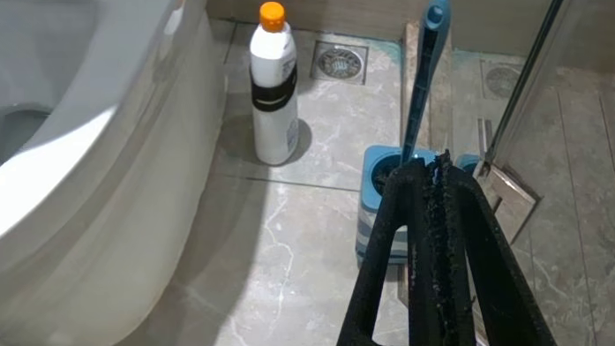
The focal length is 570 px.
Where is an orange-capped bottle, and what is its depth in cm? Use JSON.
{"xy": [274, 85], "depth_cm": 69.4}
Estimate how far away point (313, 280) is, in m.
0.76
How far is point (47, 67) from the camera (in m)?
0.61
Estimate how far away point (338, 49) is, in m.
0.98
